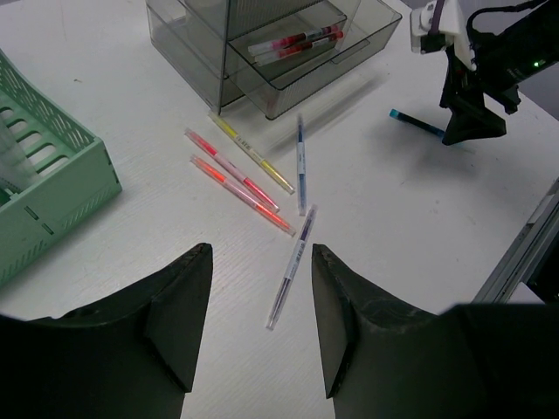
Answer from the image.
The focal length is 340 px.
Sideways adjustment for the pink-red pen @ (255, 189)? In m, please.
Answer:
left by 0.017 meters
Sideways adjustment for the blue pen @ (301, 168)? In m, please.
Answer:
right by 0.040 meters
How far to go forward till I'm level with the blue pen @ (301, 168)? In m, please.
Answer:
0.239 meters
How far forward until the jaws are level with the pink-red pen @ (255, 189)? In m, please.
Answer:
0.200 meters
